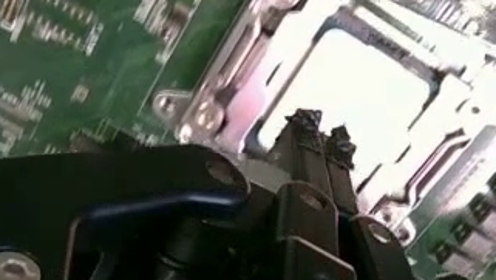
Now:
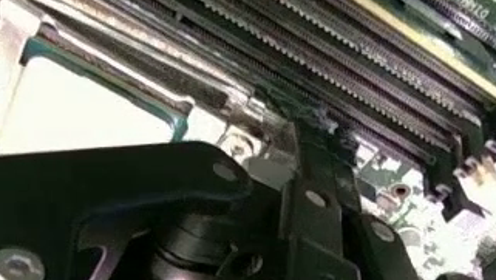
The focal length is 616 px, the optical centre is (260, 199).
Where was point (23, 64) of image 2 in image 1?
[316, 39]
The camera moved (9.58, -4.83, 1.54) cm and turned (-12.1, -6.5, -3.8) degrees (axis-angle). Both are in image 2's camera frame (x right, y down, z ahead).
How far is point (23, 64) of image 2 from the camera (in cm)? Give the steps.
In image 1: (316, 39)
Lens distortion: small
Corrected for the turn = (316, 39) rotated by (12.1, 6.5, 3.8) degrees = (412, -108)
Shift in x = 412 - 23 = 389 px
Pixels from centre = 412 - 260 = 152 px
Depth = (focal length × move right - pixels from centre × move ahead) / shift = (616 × 9.58 - 152 × 1.54) / 389 = (5901.28 - 234.08) / 389 = 5667.2 / 389 = 14.6 cm
